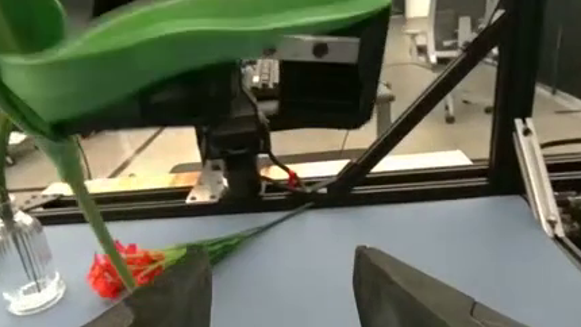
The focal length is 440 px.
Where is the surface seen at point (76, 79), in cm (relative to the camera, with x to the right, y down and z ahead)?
(-4.4, -1.7, 8.6)

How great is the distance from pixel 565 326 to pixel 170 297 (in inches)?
16.71

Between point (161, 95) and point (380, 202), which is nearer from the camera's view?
point (161, 95)

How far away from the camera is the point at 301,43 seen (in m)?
0.168

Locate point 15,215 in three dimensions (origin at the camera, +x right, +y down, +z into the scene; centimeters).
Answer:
(-29.8, 5.6, 44.1)

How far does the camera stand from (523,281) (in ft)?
1.471

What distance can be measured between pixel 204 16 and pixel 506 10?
0.546 meters

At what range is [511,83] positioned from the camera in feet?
1.874

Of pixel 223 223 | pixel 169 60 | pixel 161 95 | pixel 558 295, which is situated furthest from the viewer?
pixel 223 223

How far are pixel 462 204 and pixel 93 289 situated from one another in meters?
0.479

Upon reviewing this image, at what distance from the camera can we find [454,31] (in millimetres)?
3651

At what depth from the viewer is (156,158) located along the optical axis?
3.301 meters

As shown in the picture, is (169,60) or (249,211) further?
(249,211)

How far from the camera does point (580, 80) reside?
3557 mm

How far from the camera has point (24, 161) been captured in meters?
3.623

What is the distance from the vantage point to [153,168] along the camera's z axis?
3.118m

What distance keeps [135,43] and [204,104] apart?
0.255 ft

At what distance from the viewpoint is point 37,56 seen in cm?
8.5

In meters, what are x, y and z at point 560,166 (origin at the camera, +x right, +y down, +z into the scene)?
(0.371, 0.006, 0.646)

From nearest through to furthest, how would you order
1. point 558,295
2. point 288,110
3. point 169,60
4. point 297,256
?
point 169,60 → point 288,110 → point 558,295 → point 297,256

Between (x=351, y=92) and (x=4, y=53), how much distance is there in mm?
122

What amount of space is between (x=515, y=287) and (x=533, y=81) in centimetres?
26.6
